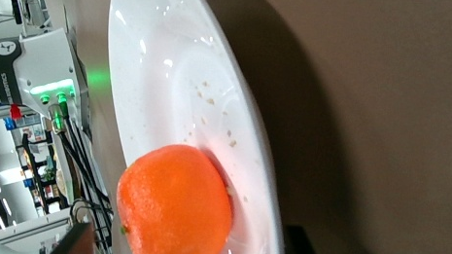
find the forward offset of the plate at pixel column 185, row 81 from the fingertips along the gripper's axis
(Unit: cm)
About 7.5 cm, forward only.

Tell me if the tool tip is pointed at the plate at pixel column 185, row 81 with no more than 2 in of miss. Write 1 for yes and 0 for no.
0

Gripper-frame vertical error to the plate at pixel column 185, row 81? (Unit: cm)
Go 6.3 cm up.

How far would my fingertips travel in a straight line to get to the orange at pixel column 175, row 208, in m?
Around 0.031 m to the orange at pixel column 175, row 208.

